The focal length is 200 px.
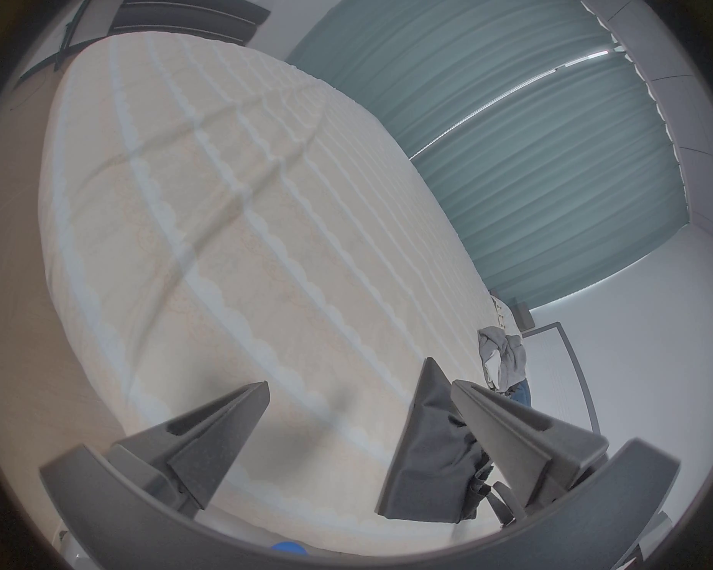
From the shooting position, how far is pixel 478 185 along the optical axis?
4.125 feet

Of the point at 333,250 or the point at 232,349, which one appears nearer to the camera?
the point at 232,349

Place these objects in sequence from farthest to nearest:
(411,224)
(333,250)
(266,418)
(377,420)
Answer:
(411,224) > (333,250) > (377,420) > (266,418)

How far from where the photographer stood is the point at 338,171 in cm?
32.5

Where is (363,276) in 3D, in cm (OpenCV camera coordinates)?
(0.9, -1.1, 25.6)

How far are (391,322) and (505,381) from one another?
507 millimetres

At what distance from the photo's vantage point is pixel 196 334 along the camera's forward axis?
0.338ft

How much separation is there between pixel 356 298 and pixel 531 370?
1538 mm

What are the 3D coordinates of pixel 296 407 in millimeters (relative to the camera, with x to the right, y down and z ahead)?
(-45, 91, 130)

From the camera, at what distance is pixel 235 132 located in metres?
0.186

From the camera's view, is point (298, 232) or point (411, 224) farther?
point (411, 224)

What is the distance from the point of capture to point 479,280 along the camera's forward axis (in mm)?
1149

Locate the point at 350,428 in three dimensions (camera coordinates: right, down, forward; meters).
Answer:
(-0.006, 0.128, 0.153)

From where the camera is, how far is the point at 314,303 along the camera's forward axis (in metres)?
0.184

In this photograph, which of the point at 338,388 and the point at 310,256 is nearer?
the point at 338,388

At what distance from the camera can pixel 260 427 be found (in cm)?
10.6

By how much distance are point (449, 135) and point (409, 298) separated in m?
1.525

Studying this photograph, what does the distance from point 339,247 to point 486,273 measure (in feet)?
5.741

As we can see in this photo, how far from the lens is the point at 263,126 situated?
226mm

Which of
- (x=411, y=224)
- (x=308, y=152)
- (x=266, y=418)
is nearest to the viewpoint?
(x=266, y=418)

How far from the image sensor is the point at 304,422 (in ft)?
0.421

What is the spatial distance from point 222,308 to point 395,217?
1.275ft

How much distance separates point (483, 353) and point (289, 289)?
0.618 meters
